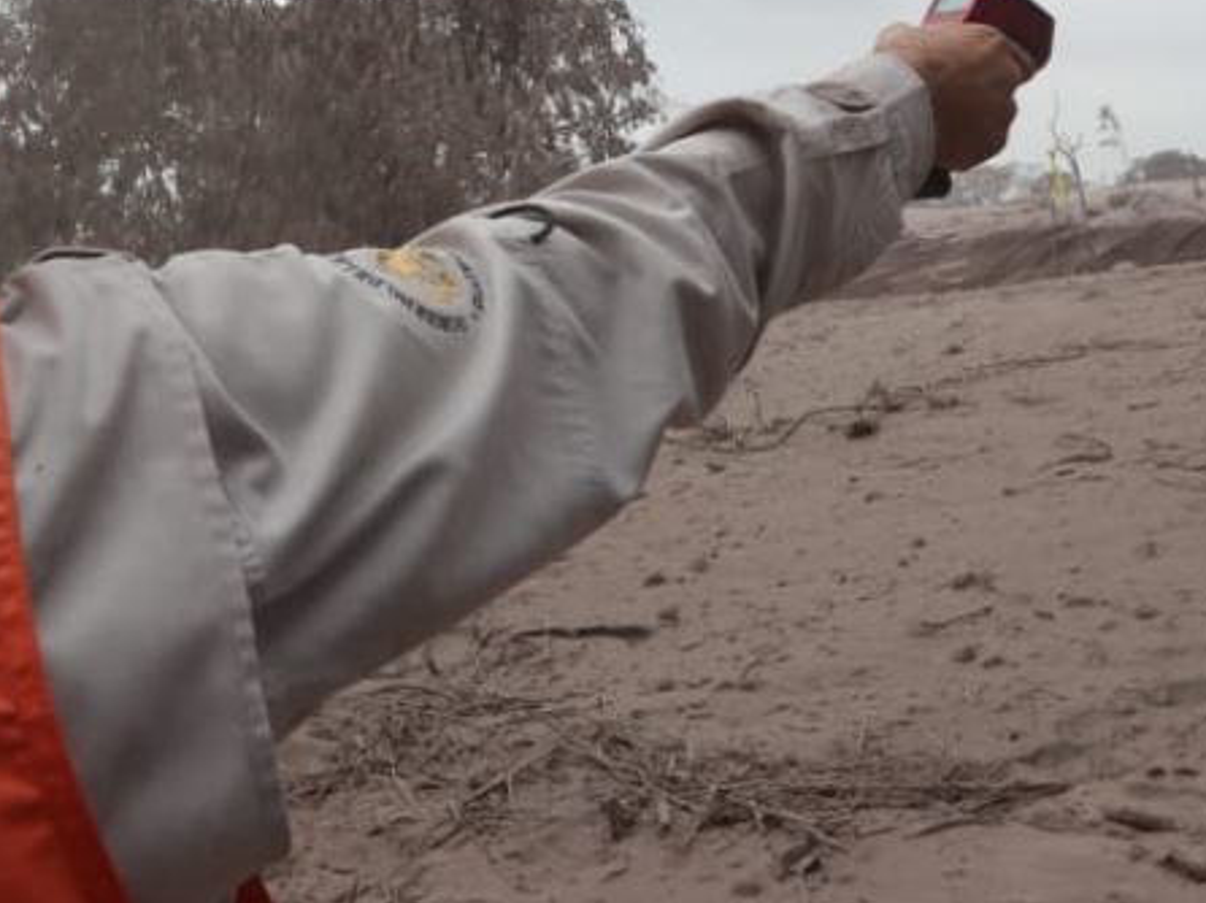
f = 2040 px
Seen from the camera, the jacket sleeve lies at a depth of 30 inches.
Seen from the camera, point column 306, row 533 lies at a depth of 29 inches.
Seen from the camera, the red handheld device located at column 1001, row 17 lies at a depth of 49 inches.
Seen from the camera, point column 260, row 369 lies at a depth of 30 inches.
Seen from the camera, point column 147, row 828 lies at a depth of 26 inches.
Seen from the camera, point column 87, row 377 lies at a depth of 28 inches.
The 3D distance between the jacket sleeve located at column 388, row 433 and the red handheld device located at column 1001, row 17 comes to 25 inches.
